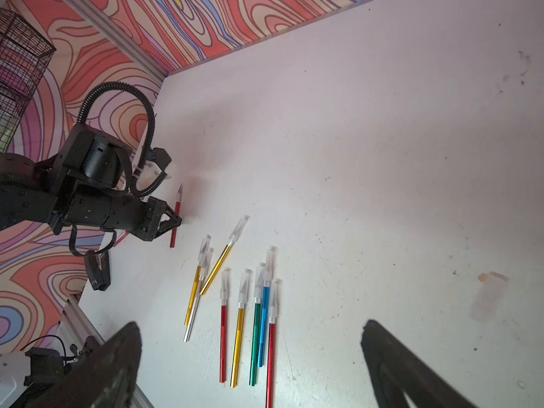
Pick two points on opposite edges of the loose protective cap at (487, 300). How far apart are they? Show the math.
Real size ≈ 4.5 cm
Edge pixels: (482, 322), (495, 272)
Size in pixels = √((495 − 482)² + (322 − 272)²) = 52 px
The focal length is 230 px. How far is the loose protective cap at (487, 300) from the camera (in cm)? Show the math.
Depth = focal length × real size ÷ size in pixels = 230 × 4.5 ÷ 52 = 19.9 cm
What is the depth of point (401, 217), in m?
0.265
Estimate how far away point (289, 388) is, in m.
0.278
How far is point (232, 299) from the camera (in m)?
0.362
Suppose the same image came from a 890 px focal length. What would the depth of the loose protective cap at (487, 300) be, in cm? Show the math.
Depth = focal length × real size ÷ size in pixels = 890 × 4.5 ÷ 52 = 77.0 cm
